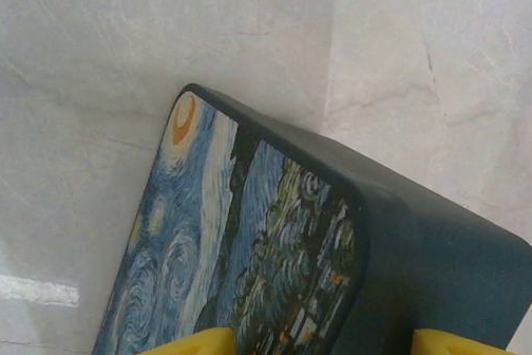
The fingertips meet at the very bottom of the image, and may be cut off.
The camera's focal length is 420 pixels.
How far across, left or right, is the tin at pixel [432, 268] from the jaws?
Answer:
23 mm to the right
